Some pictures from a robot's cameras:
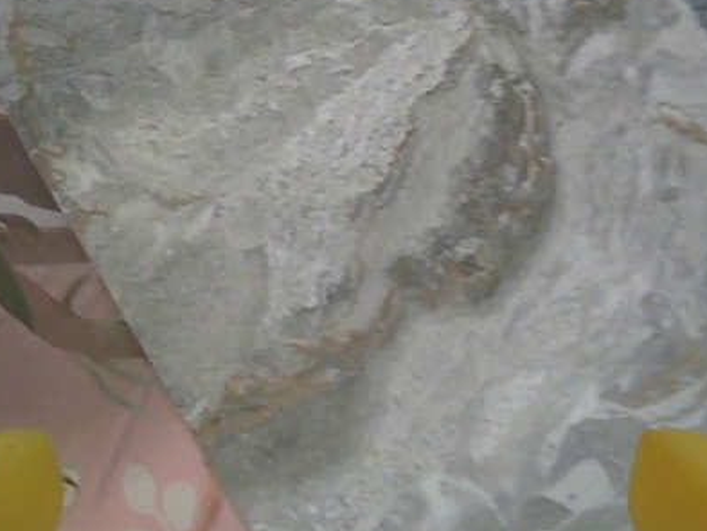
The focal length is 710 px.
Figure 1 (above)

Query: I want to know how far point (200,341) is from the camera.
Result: I'd say 8.8 inches.
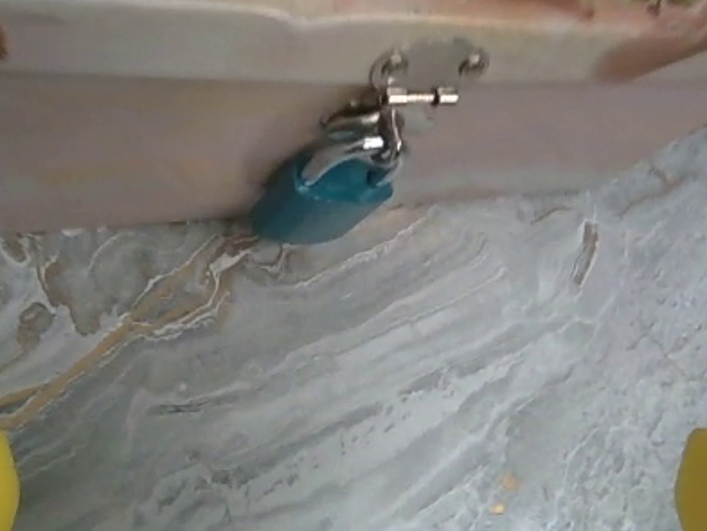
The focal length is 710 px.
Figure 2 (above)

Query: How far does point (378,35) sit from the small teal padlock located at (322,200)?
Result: About 1.9 inches.
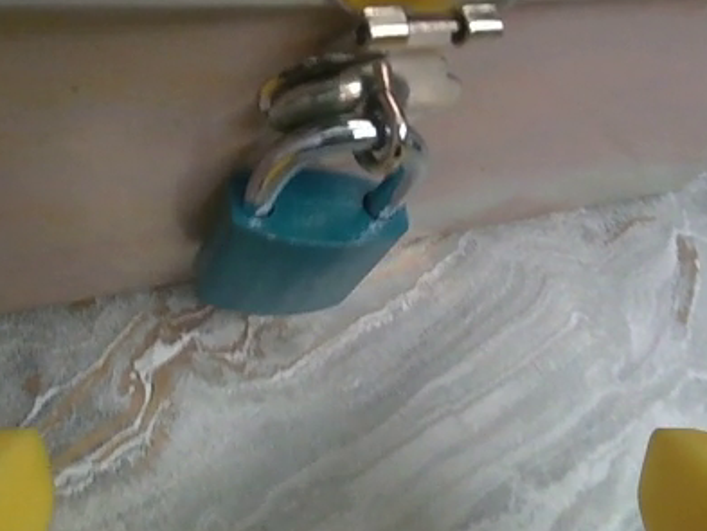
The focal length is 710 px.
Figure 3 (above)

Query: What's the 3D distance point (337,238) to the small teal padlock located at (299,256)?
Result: 0.2 inches
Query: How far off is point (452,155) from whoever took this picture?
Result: I'd say 4.2 inches.
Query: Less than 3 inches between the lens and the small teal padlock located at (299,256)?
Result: No.
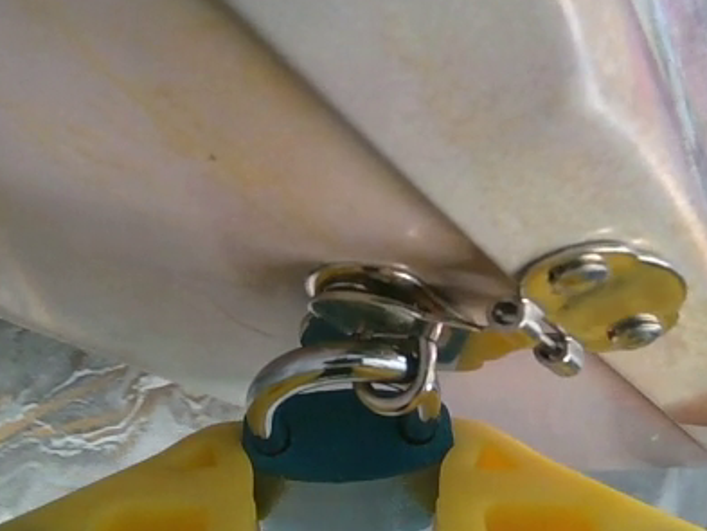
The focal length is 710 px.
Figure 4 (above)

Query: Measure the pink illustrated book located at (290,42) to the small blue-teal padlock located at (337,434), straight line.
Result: roughly 2.0 inches
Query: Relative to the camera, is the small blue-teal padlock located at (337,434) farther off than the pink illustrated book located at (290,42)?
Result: Yes.
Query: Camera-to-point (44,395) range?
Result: It's 4.9 inches away.
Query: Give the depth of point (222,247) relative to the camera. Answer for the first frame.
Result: It's 9.1 inches away.
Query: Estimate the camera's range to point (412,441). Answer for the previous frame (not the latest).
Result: Maybe 4.8 inches.
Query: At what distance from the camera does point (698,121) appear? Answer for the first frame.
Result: I'd say 14.1 inches.
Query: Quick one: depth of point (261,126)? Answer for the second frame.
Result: Around 5.2 inches.
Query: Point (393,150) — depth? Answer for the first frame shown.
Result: Point (393,150) sits about 10.5 inches away.
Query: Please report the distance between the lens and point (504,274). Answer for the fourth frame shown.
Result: I'd say 2.7 inches.
